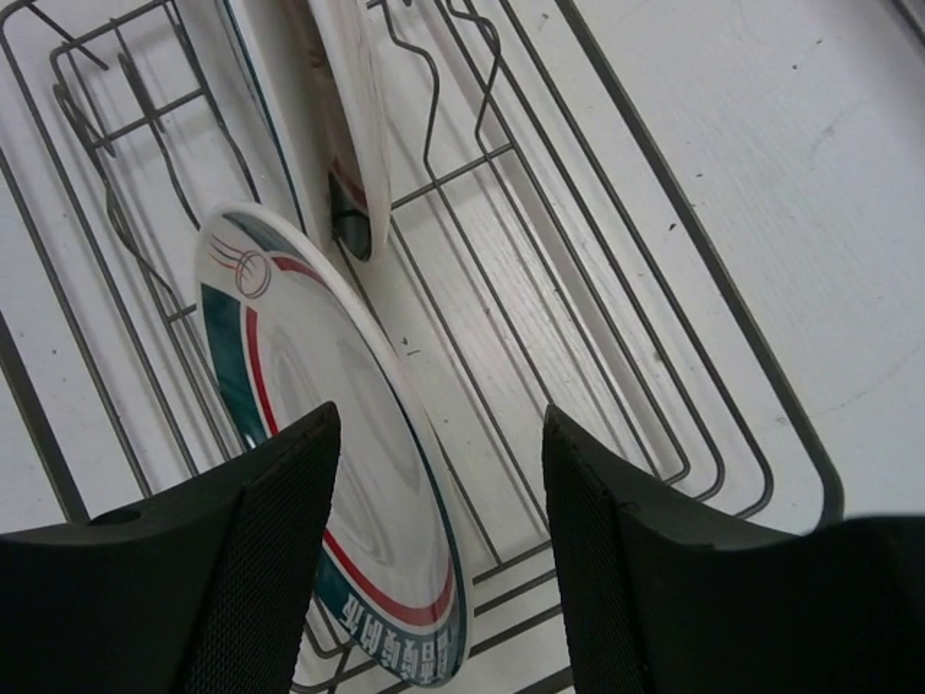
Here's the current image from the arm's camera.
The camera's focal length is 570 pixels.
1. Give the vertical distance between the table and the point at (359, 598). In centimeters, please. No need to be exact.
4
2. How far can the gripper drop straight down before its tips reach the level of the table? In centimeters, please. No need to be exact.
16
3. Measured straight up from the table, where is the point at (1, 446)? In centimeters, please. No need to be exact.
0
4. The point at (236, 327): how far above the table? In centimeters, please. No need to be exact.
5
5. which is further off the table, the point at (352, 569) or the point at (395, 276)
point at (352, 569)
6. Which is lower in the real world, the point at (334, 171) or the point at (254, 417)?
point at (254, 417)
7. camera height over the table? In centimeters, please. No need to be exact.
31
